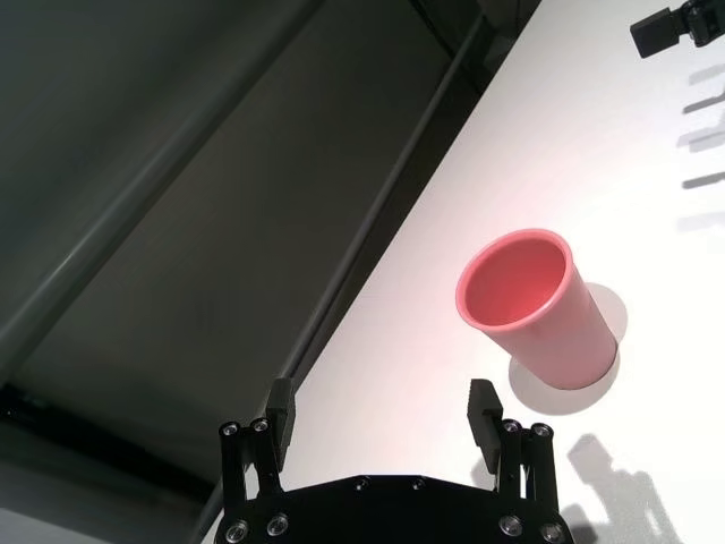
Prompt: How much distance separates the camera from the point at x=570, y=519? No need to be exact.
Response: 23 centimetres

Prompt: Work out how far the point at x=577, y=209 is from the point at x=118, y=398. No need to be exact.
Response: 77 centimetres

Prompt: Length of the straight line joining the point at x=182, y=194 and the point at x=457, y=228? No need to be exact.
Response: 58 centimetres

Prompt: If I'm looking through this camera, how far away is the point at x=118, y=398? No need to be exact.
Response: 76 centimetres

Prompt: Estimate the distance between the camera and the point at x=577, y=209. No need to be exact.
Response: 36 centimetres

Prompt: Ranking the point at x=357, y=25 and the point at x=182, y=194 by distance from the camera, which comes out farther?
Response: the point at x=357, y=25

Prompt: How far from the camera would you say the point at x=457, y=228 is? No need to be exact.
Response: 45 centimetres

Prompt: How far does the camera sit from the point at x=137, y=510? No need to be exact.
Response: 58 centimetres

